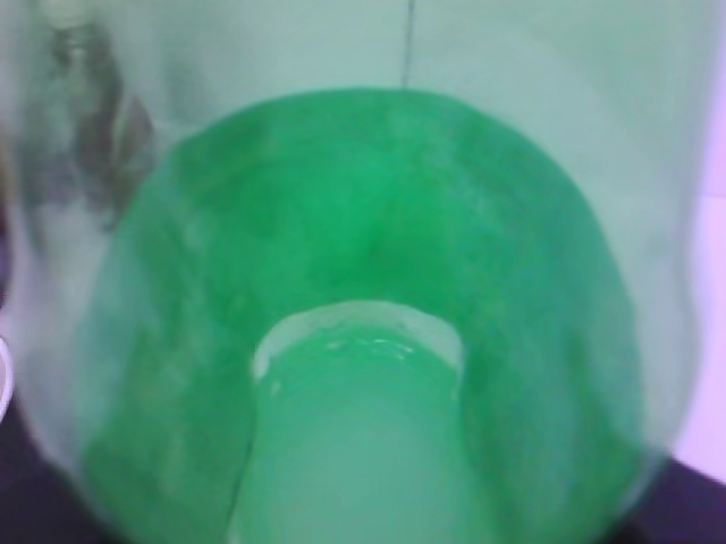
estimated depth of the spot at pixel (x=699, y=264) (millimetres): 336
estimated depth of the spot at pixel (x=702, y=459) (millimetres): 261
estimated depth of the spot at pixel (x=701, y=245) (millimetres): 346
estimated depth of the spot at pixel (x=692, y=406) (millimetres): 278
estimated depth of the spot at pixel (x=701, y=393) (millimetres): 282
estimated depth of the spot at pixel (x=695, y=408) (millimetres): 277
